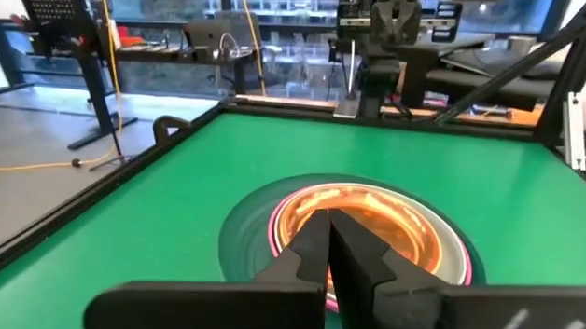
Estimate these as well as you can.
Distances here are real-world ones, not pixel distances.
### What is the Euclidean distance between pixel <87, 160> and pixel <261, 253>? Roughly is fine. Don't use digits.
Two hundred fifty-three centimetres

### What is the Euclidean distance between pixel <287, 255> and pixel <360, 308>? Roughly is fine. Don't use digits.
Two centimetres

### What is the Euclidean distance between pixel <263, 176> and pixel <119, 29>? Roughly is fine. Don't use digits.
Two hundred fifty-three centimetres

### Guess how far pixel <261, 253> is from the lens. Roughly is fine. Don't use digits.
Twenty-nine centimetres

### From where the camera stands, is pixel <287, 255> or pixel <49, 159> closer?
Pixel <287, 255>

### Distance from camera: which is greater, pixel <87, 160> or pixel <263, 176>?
Pixel <87, 160>

